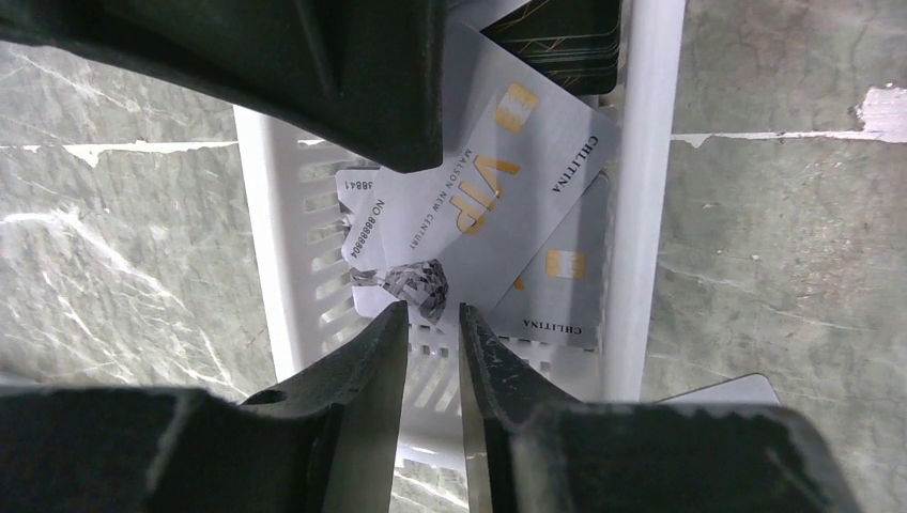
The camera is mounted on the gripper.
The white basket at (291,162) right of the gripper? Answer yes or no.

no

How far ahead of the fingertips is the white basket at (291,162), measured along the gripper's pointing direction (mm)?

26mm

